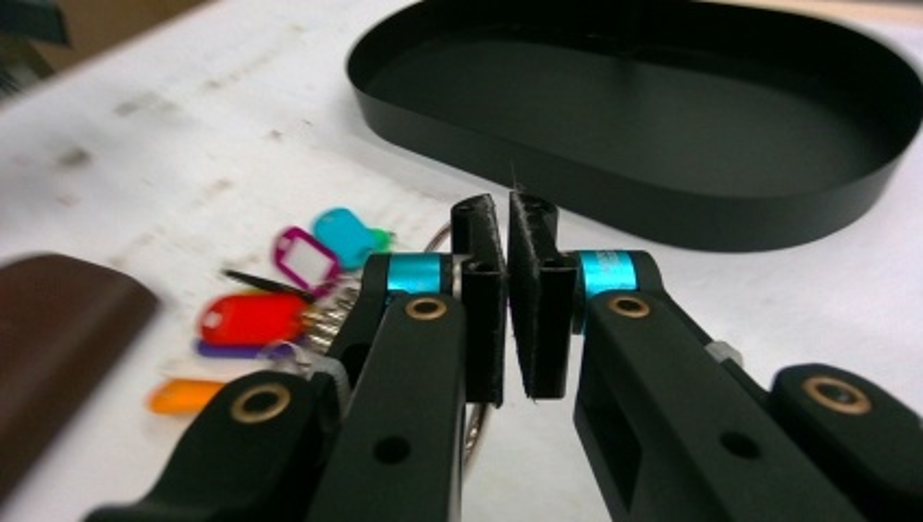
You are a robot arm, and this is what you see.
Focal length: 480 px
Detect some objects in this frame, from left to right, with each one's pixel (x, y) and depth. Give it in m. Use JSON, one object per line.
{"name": "brown leather case", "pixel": [64, 320], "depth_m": 0.188}
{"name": "colorful key tag", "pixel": [179, 396], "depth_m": 0.172}
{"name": "colorful key tag", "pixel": [218, 351], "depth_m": 0.189}
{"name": "colorful key tag", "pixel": [264, 318], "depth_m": 0.186}
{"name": "colorful key tag", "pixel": [301, 257], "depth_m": 0.226}
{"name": "colorful key tag", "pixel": [340, 231], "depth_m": 0.216}
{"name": "colorful key tag", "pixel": [384, 240], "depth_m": 0.217}
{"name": "black oval tray", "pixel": [691, 125], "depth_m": 0.240}

